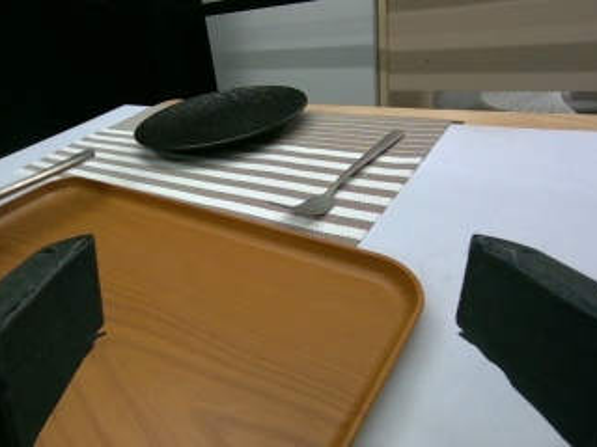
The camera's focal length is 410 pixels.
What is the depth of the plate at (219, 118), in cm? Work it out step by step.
True size ≈ 20.2 cm
Opposite edges: (137, 139), (306, 97)
Apparent size = sqrt((306 - 137)^2 + (139 - 97)^2) = 174 px
Distance from the camera = focal length * true size / apparent size = 410 * 20.2 / 174 = 47.6 cm
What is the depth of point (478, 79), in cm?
126.5
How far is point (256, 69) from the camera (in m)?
1.689
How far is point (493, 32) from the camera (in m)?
1.175
